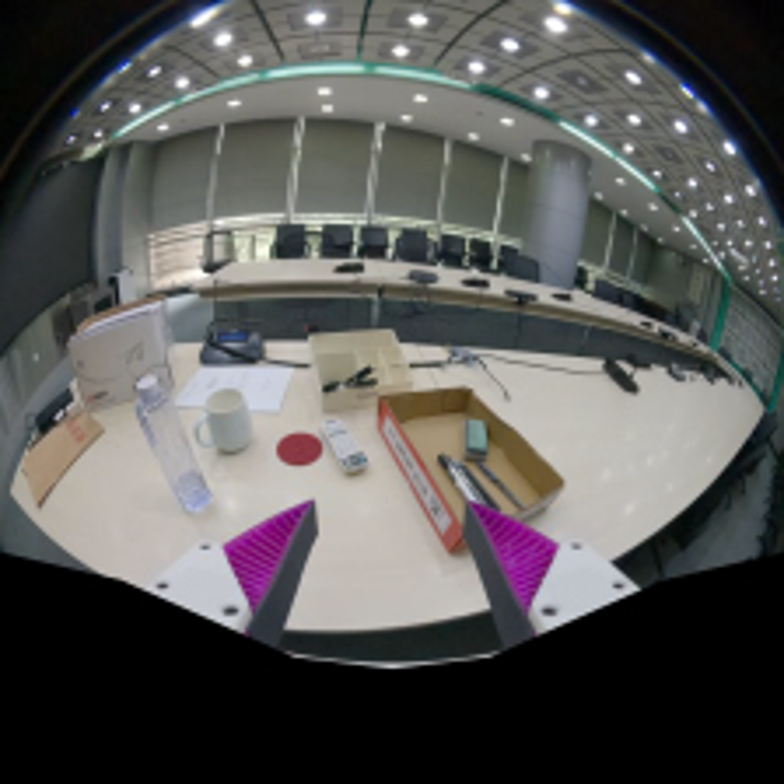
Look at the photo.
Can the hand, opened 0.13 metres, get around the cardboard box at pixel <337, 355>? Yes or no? no
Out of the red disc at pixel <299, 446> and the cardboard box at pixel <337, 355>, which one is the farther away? the cardboard box
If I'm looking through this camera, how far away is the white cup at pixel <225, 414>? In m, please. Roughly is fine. approximately 0.48 metres
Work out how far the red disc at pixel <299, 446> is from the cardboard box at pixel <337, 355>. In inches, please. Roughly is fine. approximately 10 inches
